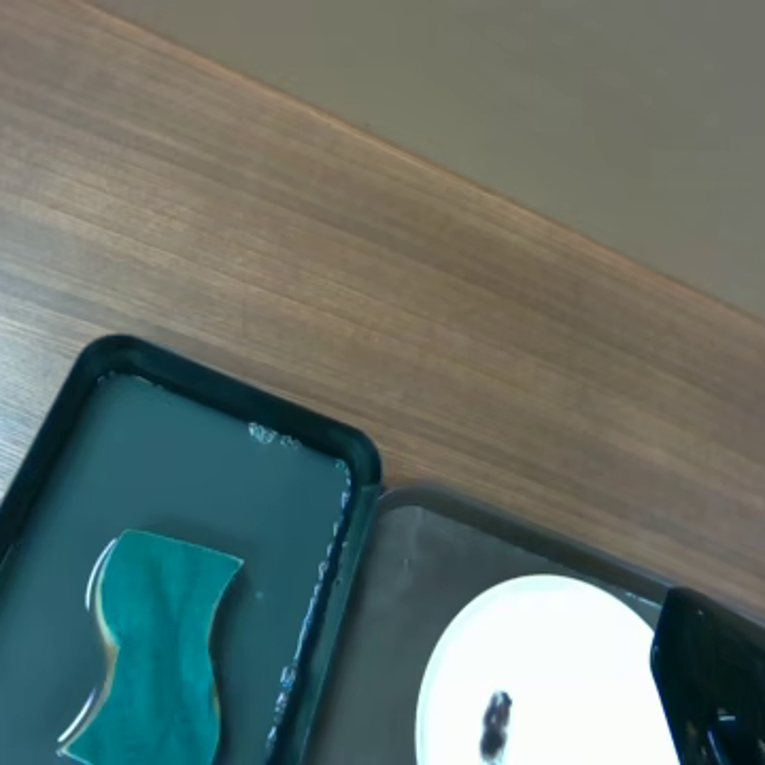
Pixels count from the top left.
For someone facing the lens head-on, which arm, right or left, would have to reach across their body to touch the green sponge at (151, 723)? Format: JSON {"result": "left"}
Turn this picture through a full turn: is the green sponge at (151, 723) then on the left or right of it? Format: JSON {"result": "left"}
